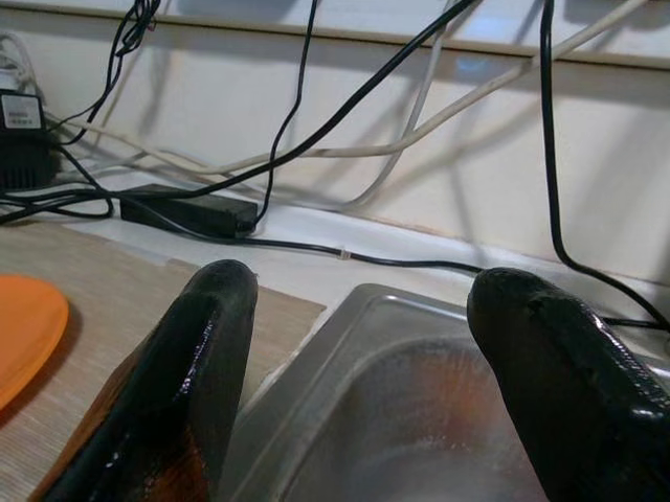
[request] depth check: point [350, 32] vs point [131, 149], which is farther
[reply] Point [131, 149].
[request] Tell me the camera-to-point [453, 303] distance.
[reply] 35.3 centimetres.
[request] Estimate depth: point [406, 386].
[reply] 28.5 centimetres.
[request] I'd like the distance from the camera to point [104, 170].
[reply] 50.8 centimetres.
